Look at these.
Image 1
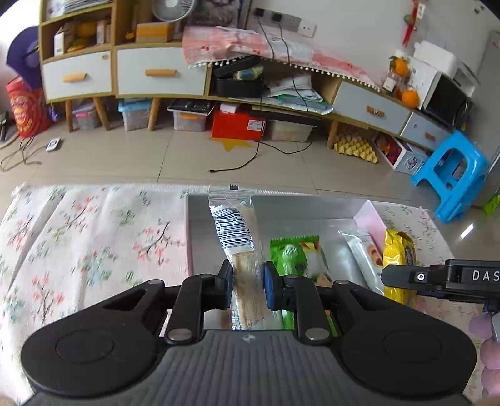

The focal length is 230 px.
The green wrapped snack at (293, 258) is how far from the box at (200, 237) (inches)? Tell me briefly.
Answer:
Straight line: 4.1 inches.
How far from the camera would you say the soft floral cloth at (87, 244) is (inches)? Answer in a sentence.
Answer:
The depth is 8.5 inches.
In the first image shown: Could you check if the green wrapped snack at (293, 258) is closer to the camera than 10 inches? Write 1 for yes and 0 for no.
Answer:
1
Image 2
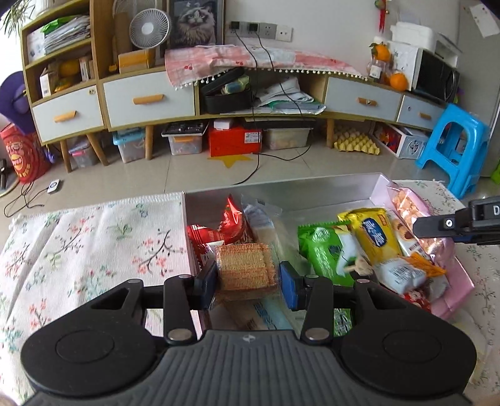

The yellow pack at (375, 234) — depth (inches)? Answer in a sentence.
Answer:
That's 8.1 inches.
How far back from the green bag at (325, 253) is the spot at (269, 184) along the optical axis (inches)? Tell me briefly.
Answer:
2.4 inches, approximately.
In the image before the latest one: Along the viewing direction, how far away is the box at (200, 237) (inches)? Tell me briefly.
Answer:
10.0 inches.
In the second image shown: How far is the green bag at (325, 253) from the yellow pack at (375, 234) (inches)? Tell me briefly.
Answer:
Somewhere around 3.0 inches.
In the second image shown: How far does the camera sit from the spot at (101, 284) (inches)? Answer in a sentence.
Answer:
The depth is 7.1 inches.
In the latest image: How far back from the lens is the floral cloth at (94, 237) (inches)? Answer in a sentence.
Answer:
It's about 8.6 inches away.
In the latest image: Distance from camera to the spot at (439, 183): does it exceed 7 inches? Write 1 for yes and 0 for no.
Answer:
1
